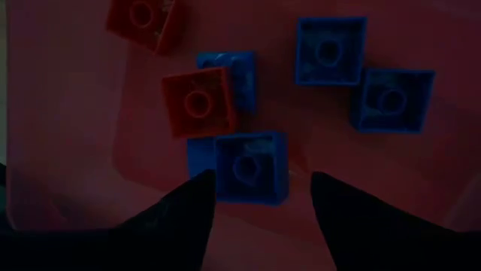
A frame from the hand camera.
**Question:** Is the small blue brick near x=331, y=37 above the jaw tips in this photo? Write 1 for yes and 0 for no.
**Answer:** 1

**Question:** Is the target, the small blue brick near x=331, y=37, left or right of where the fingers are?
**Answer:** right

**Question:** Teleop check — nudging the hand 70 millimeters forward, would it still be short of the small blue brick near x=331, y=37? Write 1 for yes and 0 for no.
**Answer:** 0

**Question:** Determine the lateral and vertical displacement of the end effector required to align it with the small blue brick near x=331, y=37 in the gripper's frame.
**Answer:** 34 millimeters right, then 60 millimeters up

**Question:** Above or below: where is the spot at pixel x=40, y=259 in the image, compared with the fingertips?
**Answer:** below

